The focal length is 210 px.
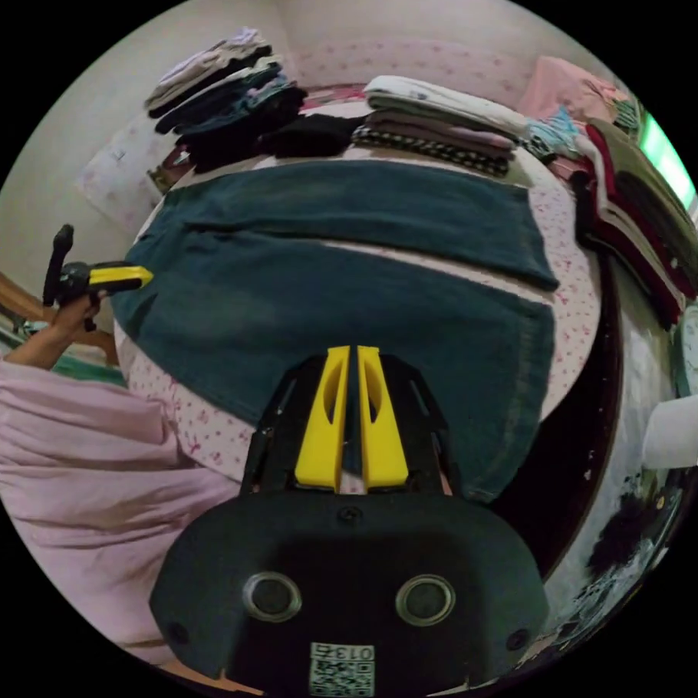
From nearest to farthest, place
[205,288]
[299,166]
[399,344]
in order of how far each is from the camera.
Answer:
[399,344]
[205,288]
[299,166]

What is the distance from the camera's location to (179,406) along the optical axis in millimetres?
264

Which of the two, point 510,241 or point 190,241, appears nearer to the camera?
point 510,241

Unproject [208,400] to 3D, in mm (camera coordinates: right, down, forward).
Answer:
(-198, 71, 260)

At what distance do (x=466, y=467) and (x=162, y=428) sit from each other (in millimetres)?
434

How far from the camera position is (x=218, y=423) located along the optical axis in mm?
249

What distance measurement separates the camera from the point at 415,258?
0.924 ft

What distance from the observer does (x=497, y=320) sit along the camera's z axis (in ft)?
0.76

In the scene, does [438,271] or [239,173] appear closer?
[438,271]

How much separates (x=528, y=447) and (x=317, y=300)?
32.4cm

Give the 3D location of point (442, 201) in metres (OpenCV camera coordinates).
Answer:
(0.162, -0.253, 0.298)

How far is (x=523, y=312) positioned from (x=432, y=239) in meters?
0.16

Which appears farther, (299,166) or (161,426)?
(299,166)

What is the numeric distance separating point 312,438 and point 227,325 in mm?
275

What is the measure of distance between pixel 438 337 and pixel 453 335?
0.02 m

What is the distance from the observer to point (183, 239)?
0.35m

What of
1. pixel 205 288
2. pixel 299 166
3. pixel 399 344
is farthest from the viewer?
pixel 299 166

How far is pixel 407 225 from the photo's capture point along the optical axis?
0.944 feet

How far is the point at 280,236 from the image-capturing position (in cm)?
32.0

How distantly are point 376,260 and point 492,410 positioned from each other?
24.1cm

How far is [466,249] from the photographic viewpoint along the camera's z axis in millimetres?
268

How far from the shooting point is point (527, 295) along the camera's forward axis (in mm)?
243

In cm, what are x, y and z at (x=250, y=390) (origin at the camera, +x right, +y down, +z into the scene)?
(-12.6, 5.2, 25.4)
